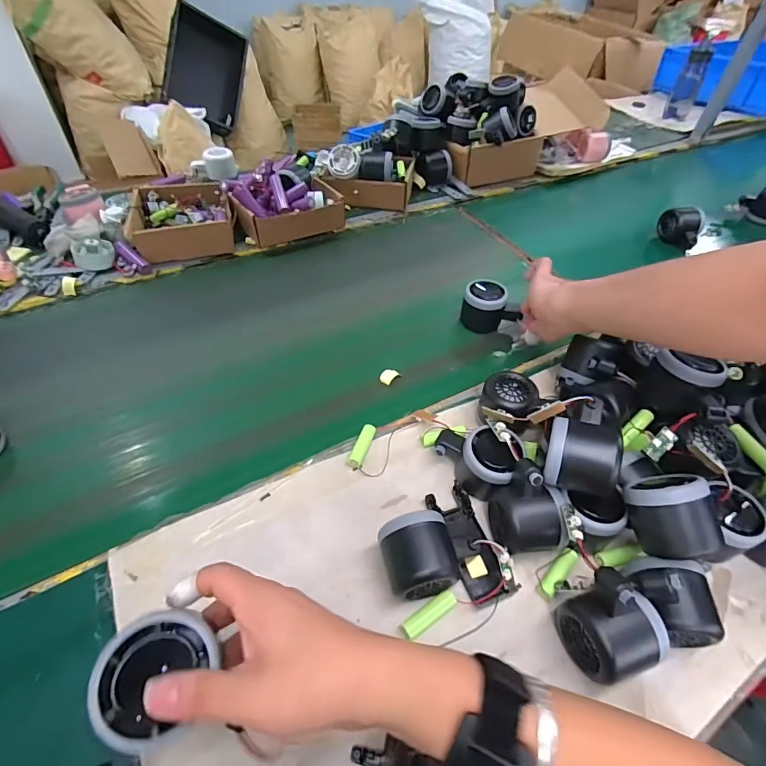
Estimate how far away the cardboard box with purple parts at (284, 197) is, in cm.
72.9
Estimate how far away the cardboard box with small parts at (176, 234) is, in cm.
71.3
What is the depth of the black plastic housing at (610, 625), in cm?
31.6
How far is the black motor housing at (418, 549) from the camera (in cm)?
35.6
